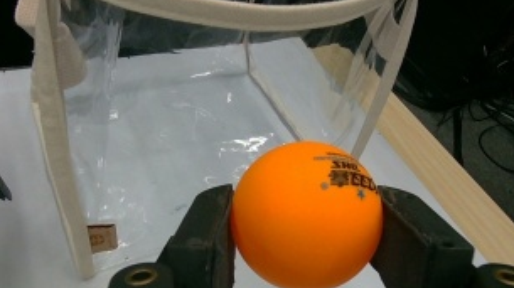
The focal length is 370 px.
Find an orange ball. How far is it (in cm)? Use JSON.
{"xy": [307, 214], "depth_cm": 6.9}
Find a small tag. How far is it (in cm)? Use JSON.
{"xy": [101, 231], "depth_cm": 24.9}
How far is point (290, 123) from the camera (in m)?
0.418
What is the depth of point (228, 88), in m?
0.440
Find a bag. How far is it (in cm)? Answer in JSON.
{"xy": [186, 80], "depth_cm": 43.4}
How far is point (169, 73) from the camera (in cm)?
43.1
